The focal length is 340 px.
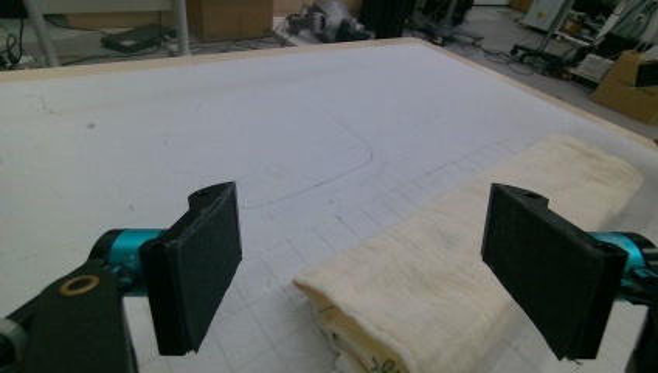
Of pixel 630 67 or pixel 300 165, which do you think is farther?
pixel 630 67

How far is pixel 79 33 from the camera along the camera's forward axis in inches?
76.91

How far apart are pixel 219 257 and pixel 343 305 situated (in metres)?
0.088

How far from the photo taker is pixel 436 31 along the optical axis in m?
3.097

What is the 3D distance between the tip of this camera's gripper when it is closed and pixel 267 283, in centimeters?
8.7

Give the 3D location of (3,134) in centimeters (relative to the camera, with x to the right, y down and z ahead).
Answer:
(-22.5, -3.6, 23.2)

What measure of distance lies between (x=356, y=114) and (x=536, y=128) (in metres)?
0.219

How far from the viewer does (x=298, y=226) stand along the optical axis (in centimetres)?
21.1

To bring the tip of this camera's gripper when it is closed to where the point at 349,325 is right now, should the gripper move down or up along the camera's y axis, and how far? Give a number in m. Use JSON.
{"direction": "down", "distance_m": 0.055}

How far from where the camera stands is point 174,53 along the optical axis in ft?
6.078

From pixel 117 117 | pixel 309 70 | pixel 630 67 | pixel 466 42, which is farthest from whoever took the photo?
pixel 466 42

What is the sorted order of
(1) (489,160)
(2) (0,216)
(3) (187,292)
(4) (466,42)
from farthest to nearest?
(4) (466,42), (1) (489,160), (2) (0,216), (3) (187,292)

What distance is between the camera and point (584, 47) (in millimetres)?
2925

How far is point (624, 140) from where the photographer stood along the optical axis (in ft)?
1.346

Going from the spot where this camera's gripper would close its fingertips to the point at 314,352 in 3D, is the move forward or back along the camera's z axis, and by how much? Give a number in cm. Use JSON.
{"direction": "forward", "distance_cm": 4.0}

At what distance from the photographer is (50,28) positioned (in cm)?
194.1

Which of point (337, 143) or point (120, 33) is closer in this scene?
point (337, 143)

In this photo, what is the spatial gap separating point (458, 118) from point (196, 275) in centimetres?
36.1

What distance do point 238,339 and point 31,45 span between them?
220.3cm

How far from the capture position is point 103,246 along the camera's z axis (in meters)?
0.077

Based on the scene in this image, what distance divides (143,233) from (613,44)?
3.822 metres

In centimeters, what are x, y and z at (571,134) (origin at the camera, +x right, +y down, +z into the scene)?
(28.6, -6.1, 39.4)

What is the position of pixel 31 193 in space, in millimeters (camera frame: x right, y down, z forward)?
(-175, 4, 196)

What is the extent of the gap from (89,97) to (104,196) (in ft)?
0.444

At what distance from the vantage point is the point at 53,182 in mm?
205

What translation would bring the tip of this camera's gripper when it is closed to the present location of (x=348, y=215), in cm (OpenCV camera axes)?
(0.3, 1.2, 11.3)

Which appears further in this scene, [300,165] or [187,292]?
[300,165]
